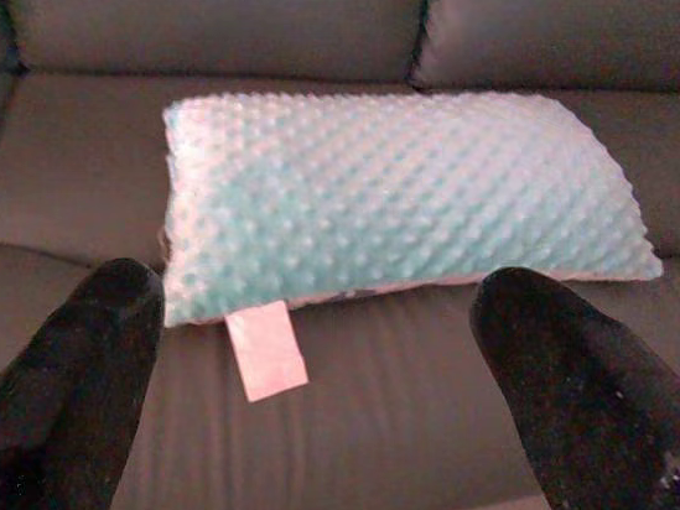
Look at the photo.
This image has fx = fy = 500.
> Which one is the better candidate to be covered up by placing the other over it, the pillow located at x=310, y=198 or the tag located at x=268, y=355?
The tag
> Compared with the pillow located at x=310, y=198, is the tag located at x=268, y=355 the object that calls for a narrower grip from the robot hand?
Yes
